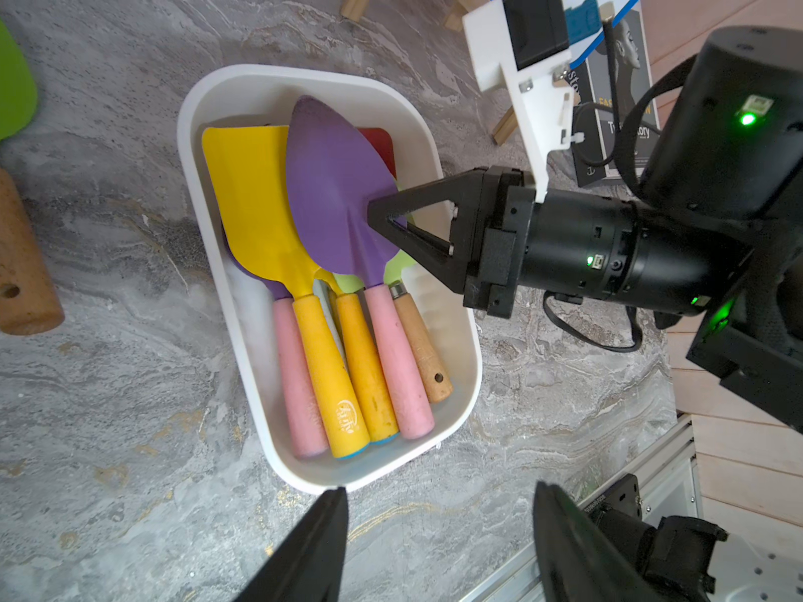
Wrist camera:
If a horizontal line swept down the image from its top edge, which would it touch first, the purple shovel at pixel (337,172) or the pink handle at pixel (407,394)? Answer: the purple shovel
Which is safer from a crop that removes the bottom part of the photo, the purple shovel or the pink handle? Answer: the purple shovel
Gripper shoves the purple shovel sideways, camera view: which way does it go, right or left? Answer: left
